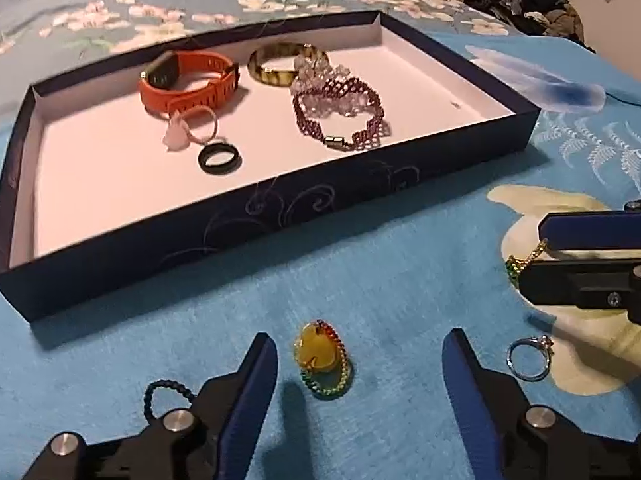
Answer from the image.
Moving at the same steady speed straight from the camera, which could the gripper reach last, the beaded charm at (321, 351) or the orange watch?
The orange watch
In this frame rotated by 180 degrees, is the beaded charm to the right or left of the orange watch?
Left
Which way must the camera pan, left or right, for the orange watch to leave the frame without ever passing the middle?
Right
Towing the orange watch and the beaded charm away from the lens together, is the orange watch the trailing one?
No
